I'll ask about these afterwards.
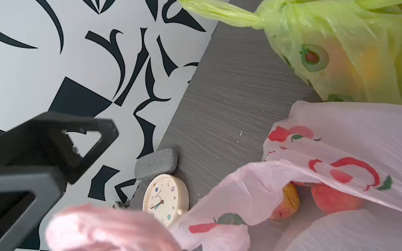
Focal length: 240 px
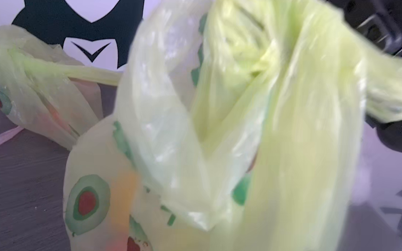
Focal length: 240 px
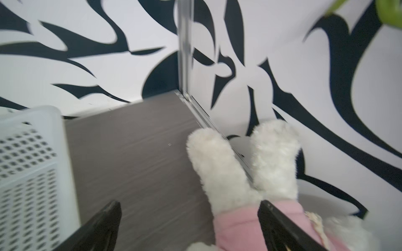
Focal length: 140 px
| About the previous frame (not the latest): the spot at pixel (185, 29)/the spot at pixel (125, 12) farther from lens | The spot at pixel (125, 12) |
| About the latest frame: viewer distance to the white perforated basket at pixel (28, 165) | 254 mm |
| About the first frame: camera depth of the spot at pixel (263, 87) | 534 mm |
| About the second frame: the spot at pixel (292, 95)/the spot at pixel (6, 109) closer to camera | The spot at pixel (292, 95) |
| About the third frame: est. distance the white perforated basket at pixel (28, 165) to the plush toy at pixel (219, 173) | 341 mm |
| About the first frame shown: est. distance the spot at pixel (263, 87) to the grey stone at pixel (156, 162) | 318 mm |
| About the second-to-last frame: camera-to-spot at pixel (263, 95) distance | 95 mm |
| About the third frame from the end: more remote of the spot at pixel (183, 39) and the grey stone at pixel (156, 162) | The spot at pixel (183, 39) |
